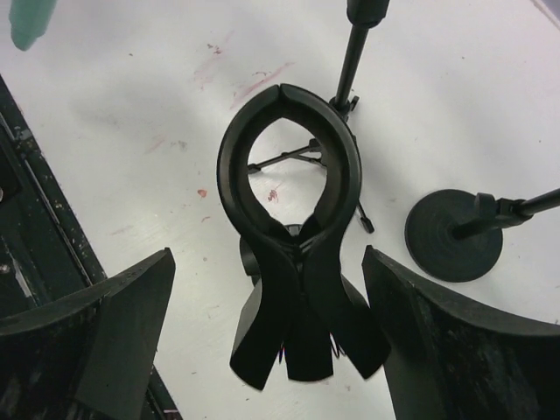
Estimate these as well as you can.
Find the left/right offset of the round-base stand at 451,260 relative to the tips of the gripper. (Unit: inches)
Right: 8.3 in
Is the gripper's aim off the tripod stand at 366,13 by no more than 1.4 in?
No
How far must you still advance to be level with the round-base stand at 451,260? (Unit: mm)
Approximately 136 mm
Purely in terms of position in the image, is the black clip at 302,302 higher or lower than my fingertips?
Lower
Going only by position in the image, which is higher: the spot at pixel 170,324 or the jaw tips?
The jaw tips
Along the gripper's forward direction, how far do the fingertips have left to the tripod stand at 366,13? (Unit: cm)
Approximately 11.3 cm
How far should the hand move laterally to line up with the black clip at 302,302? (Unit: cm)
Right: 1.2 cm
